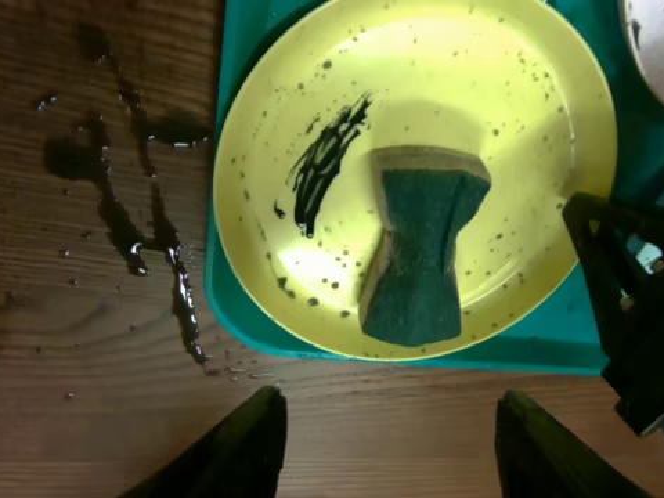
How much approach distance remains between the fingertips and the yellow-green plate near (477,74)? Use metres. In the gripper's forward direction, the gap from the tips to the yellow-green plate near (477,74) measures 0.143 m.
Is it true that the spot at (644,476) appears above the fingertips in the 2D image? Nope.
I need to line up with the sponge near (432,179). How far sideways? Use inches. The arm's lateral step to align the jaws with the sponge near (432,179) is 0.7 in right.
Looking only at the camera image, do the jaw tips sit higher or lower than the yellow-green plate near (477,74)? In the camera image, the jaw tips appear lower than the yellow-green plate near (477,74).
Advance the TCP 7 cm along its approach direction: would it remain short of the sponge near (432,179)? Yep.
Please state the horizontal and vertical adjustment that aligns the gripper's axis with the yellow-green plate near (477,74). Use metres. In the gripper's own frame, pointing the fingers straight at the yellow-green plate near (477,74) calls for a shift of 0.039 m right and 0.055 m up.
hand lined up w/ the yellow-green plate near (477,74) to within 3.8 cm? Nope.
